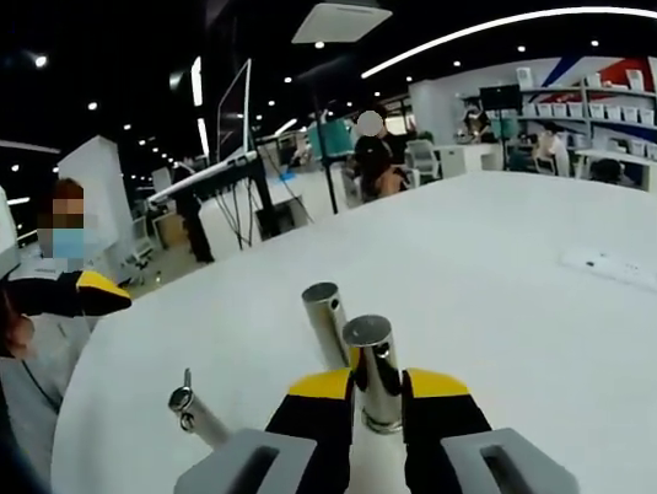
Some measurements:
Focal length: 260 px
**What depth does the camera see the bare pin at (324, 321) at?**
About 0.128 m from the camera.

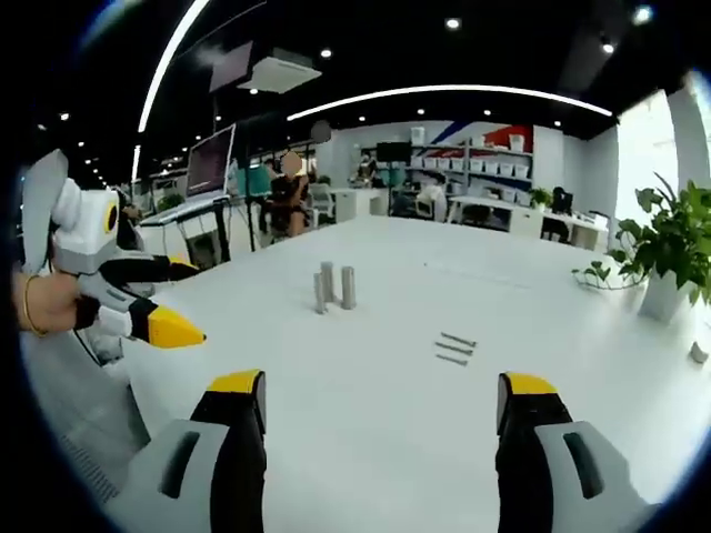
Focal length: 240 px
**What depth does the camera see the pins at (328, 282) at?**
About 0.373 m from the camera.

